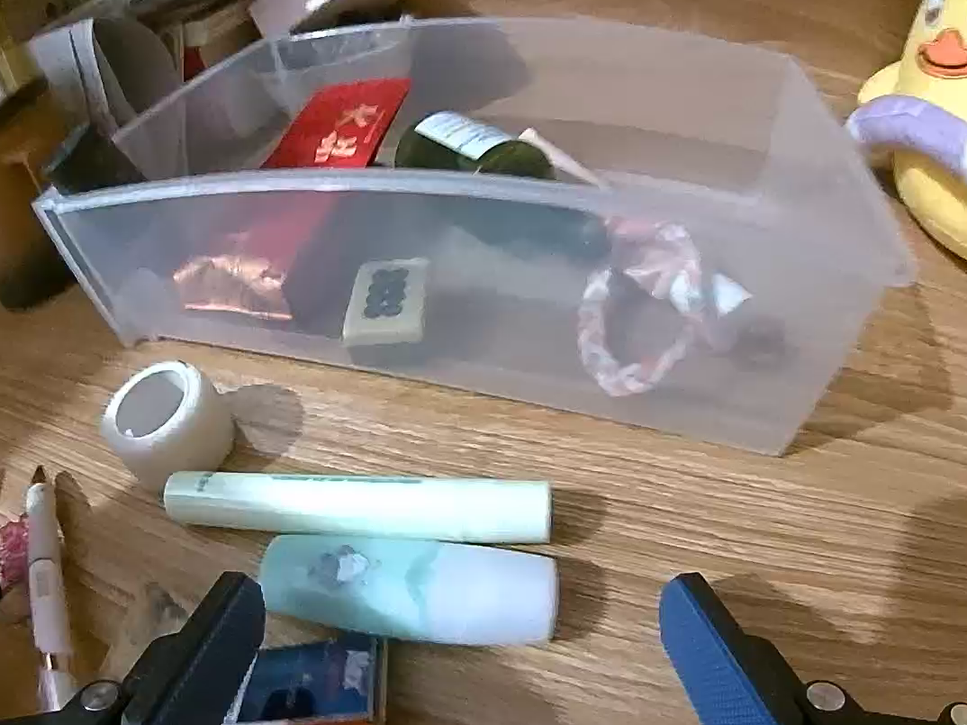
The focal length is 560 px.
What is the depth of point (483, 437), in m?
0.159
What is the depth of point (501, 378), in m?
0.158
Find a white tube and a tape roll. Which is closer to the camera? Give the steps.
White tube: pixel (325, 505), depth ≈ 13.5 cm
Tape roll: pixel (155, 400), depth ≈ 16.0 cm
Compare the depths: 13.5 < 16.0
Answer: white tube
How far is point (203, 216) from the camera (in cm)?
13.3
